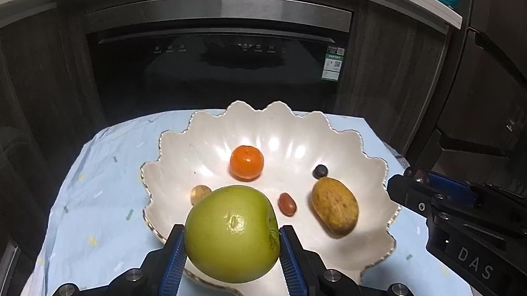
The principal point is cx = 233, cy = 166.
Q1. Could you estimate the x, y, z coordinates of the green apple relative to the camera? I'd like them in cm, and the axes are x forward, y left, z up.
A1. (9.1, 0.0, -2.5)

